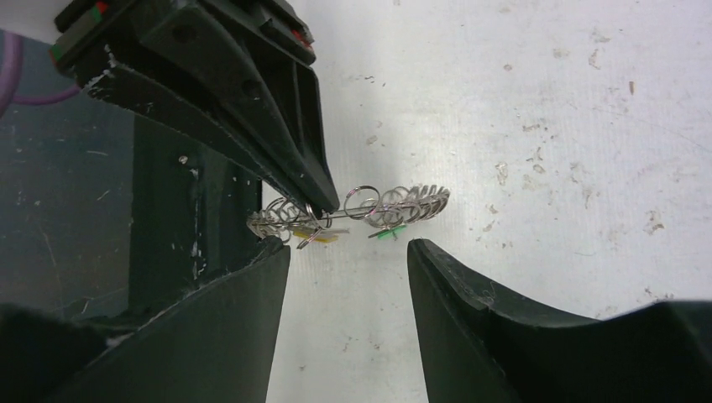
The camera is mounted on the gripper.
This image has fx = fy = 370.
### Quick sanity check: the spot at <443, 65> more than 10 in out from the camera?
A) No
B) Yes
B

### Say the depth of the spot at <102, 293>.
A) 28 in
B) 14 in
B

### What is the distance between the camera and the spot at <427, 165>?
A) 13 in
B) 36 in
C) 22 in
A

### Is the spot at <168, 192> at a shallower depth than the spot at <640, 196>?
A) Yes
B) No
B

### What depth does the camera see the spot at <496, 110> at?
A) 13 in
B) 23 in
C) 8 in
A

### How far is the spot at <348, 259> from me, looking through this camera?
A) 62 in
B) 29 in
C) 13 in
C

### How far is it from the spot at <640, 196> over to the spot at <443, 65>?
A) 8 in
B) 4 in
A

